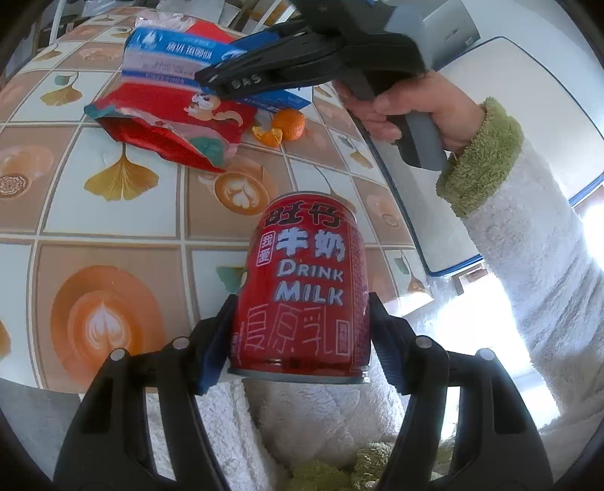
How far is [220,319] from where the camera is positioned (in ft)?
0.292

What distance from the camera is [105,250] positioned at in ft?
0.307

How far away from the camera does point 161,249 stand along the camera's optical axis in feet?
0.385

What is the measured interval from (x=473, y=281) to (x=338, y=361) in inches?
98.69

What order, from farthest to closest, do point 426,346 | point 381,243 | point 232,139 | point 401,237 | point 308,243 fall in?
point 401,237
point 381,243
point 232,139
point 308,243
point 426,346

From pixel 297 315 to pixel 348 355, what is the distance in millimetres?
25

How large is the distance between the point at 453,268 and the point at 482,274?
0.956m

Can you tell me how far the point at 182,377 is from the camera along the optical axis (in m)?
0.056

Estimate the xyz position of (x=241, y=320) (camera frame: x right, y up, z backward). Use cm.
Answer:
(-2.5, -3.2, -8.6)

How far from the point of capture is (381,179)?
13.63 inches

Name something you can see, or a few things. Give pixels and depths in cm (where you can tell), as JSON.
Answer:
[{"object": "red milk can", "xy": [302, 287], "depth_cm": 8.4}, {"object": "white fleecy garment", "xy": [313, 422]}]

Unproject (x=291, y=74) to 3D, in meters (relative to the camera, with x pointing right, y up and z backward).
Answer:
(-0.005, 0.076, -0.087)

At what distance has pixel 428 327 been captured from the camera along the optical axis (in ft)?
3.859

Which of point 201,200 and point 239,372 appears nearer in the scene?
point 239,372

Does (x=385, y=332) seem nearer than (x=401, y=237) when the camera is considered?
Yes

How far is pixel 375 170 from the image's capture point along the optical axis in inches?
13.66

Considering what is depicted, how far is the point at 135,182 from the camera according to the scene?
0.119m
